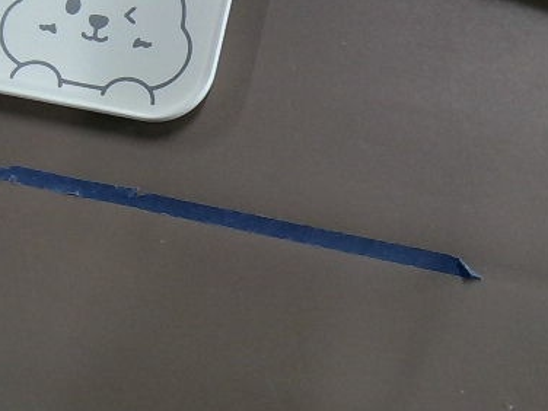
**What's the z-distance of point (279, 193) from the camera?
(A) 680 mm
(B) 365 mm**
(B) 365 mm

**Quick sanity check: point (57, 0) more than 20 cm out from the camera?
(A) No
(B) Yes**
(B) Yes

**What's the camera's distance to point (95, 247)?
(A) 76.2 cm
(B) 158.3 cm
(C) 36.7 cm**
(C) 36.7 cm

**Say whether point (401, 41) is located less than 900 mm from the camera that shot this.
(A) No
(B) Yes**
(B) Yes

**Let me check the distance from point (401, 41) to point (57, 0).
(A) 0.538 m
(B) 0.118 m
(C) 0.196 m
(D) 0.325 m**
(C) 0.196 m

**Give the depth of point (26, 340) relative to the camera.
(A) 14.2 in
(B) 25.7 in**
(A) 14.2 in

